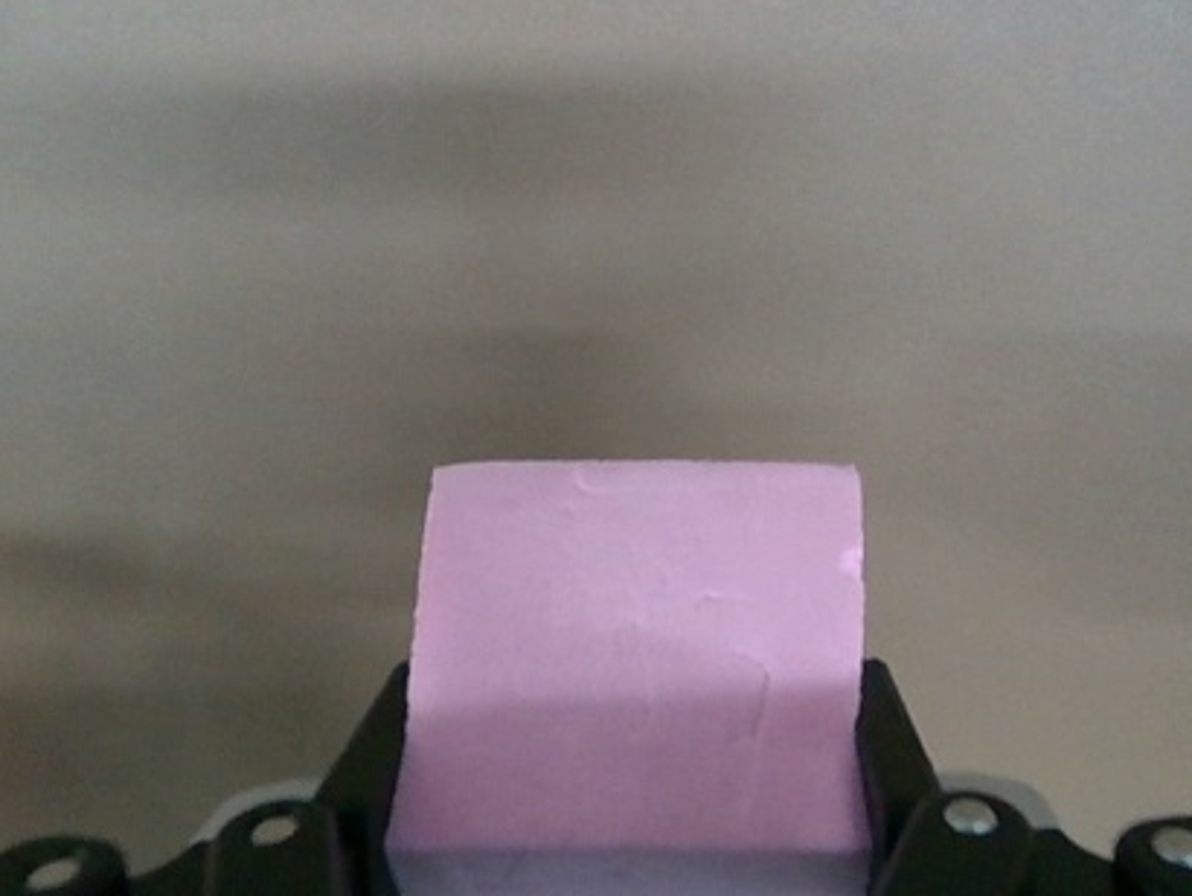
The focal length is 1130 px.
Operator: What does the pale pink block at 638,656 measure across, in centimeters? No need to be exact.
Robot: 6
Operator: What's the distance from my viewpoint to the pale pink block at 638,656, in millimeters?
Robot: 140
